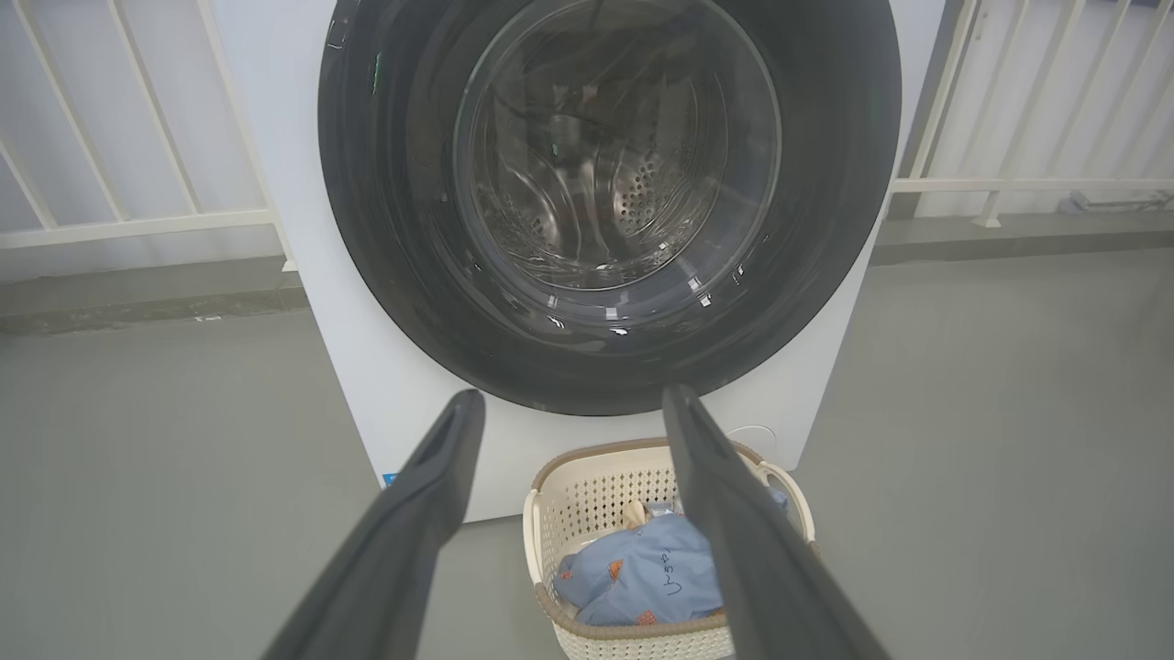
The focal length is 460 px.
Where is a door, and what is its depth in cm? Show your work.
Position in the image: (385, 276)
Opposite edges: (332, 208), (879, 208)
Size in pixels = 879 - 332 = 547 px
Actual size ≈ 46.3 cm
Distance = focal length * actual size / size in pixels = 460 * 46.3 / 547 = 38.9 cm
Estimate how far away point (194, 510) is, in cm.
63.4
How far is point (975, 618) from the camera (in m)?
0.489
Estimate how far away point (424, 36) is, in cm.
30.7
